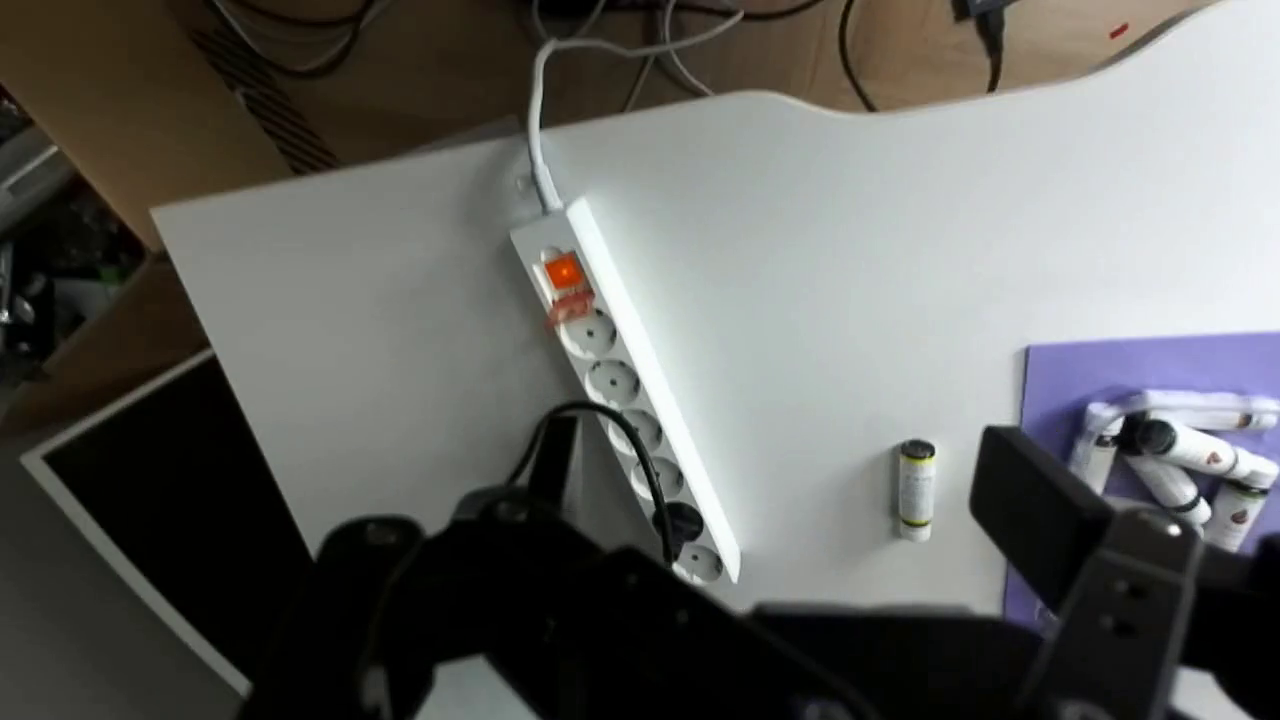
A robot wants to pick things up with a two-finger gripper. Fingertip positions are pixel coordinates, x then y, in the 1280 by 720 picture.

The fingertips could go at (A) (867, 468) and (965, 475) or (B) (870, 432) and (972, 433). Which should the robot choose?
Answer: A

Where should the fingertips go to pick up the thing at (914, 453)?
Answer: [[884, 491], [946, 492]]

